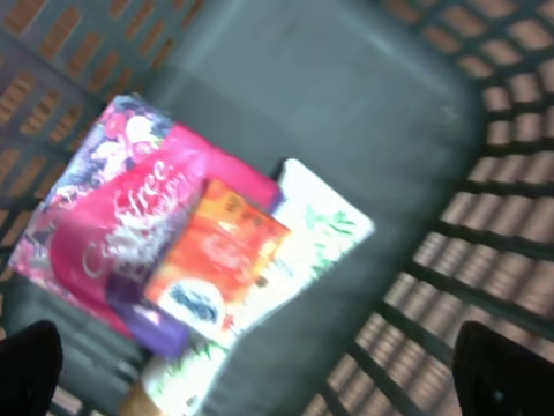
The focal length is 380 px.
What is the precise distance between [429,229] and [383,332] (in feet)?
0.279

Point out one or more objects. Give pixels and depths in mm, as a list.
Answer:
- white pouch [324, 220]: 268 mm

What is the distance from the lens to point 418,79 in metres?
0.296

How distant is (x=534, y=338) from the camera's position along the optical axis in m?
0.176

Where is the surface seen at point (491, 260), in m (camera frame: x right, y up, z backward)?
(0.124, -0.031, -0.226)

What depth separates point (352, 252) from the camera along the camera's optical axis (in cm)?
29.9

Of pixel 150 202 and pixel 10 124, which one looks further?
pixel 150 202

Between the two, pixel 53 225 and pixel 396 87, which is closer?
pixel 53 225

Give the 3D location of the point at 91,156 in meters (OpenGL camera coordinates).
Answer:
(-0.108, 0.030, -0.211)

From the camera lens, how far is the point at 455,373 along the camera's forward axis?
8.8 centimetres

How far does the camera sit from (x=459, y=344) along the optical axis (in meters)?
0.087

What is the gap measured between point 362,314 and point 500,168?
0.464 feet

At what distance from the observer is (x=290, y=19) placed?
28.5 cm

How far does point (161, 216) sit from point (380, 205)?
6.67 inches

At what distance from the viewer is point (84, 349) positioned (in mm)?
277

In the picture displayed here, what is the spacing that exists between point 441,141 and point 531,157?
6.6cm

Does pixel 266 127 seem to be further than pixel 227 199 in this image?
Yes

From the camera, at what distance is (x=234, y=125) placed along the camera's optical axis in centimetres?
28.5
